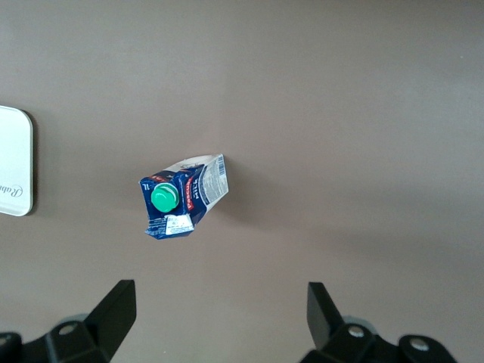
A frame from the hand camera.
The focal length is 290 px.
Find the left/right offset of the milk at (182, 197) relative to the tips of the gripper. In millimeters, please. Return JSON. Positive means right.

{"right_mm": -59}

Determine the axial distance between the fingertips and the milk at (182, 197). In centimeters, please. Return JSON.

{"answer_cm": 18.4}

